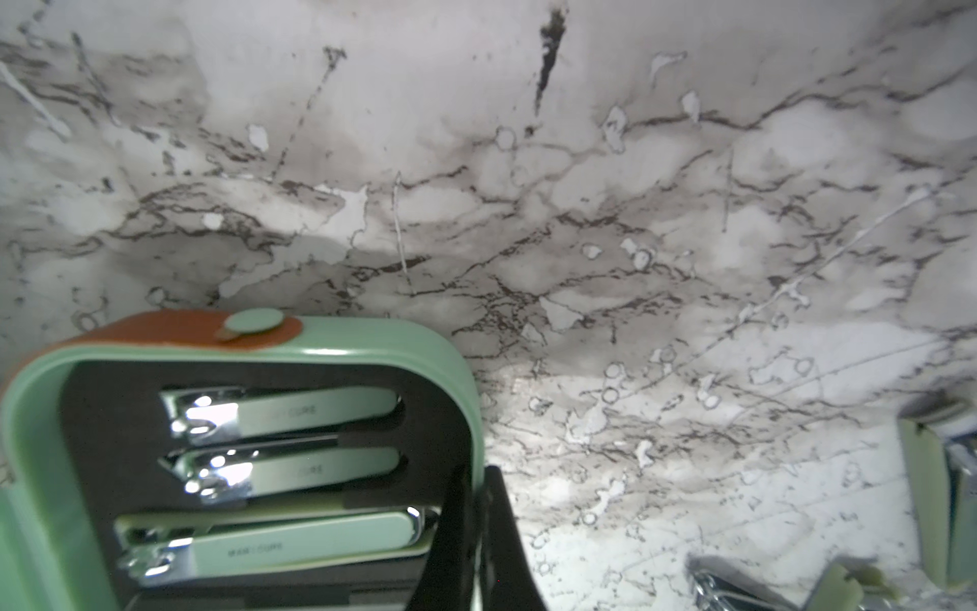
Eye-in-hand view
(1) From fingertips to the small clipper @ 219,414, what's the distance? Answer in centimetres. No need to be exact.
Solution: 7
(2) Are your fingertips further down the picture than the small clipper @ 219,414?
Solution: yes
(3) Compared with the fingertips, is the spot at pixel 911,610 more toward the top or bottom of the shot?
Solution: bottom
